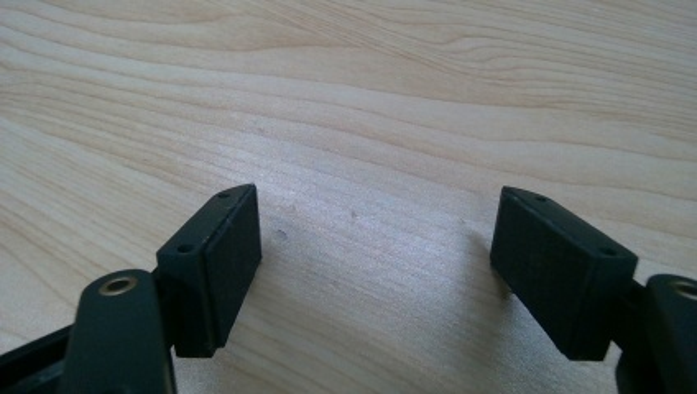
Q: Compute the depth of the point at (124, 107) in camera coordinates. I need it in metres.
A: 0.131 metres
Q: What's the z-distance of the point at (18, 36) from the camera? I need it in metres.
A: 0.149 metres
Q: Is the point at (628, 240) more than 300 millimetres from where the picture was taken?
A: no
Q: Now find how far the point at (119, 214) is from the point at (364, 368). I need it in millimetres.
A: 87 millimetres
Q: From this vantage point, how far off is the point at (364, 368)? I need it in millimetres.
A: 90 millimetres
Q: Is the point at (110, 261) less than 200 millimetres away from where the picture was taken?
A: yes
